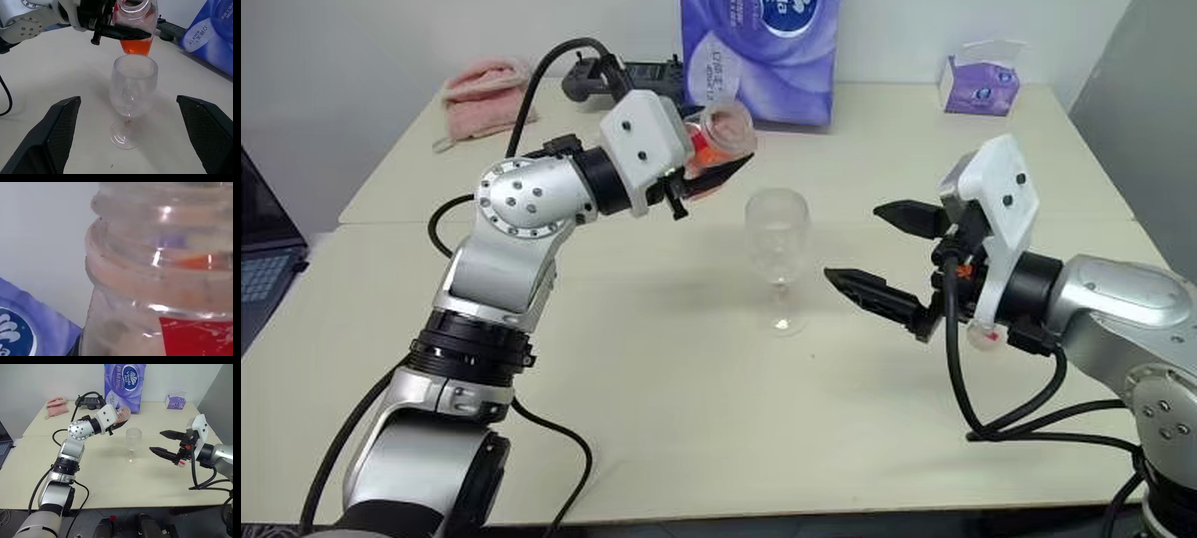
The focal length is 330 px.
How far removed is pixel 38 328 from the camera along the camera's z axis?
1.458 ft

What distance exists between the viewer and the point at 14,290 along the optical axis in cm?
46.9

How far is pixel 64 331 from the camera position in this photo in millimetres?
445

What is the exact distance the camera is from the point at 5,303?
453 mm

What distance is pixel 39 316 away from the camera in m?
0.45

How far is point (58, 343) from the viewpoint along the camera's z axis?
43.8cm
